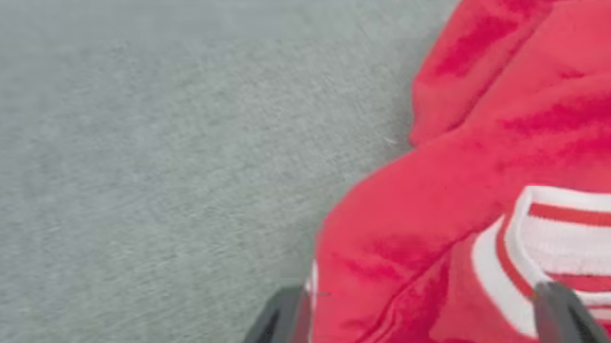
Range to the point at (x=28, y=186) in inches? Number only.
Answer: 9.8
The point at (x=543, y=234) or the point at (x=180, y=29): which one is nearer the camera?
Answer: point at (x=543, y=234)
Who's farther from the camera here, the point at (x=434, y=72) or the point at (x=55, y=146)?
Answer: point at (x=55, y=146)
